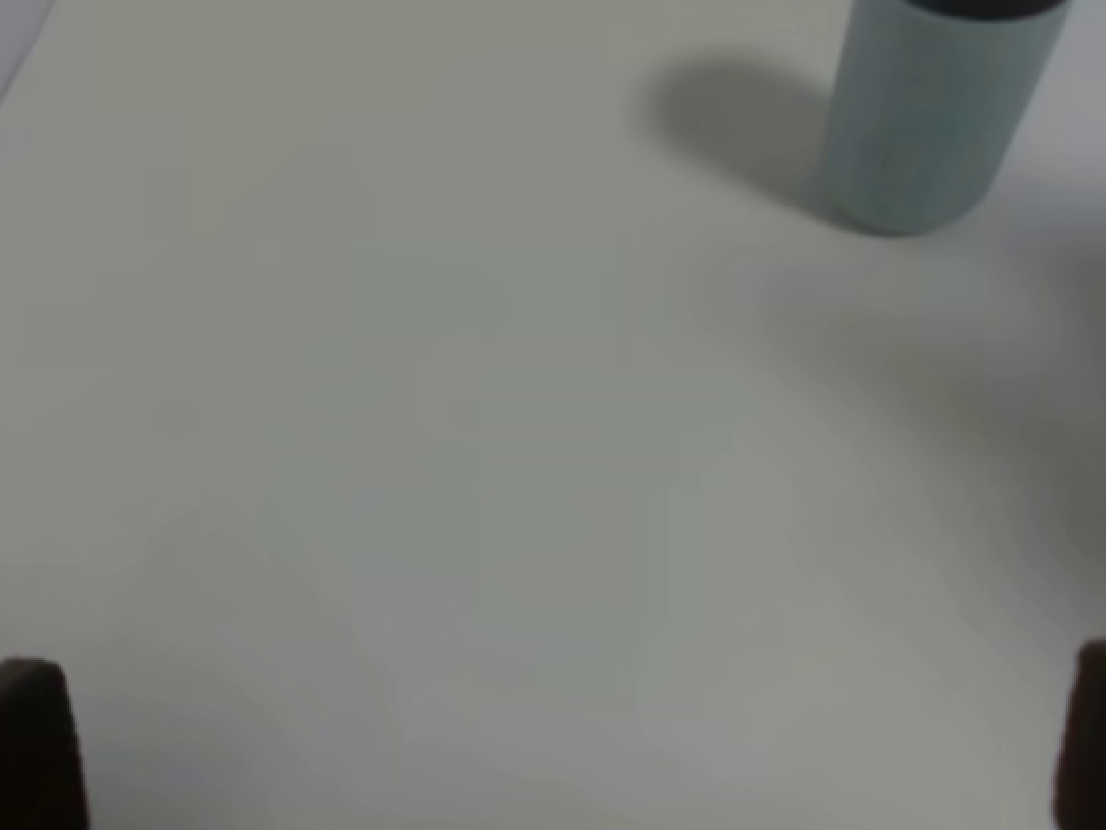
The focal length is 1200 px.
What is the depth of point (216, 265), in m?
0.444
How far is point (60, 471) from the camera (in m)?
0.391
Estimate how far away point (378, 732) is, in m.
0.330
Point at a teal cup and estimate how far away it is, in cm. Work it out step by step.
Position in the image: (933, 101)
Edges: (837, 76), (1020, 118)
Size in pixels = √((1020 - 837)² + (118 - 76)²) = 188 px
Physical size ≈ 5.8 cm
Depth = focal length · physical size / size in pixels = 1200 · 5.8 / 188 = 37.0 cm
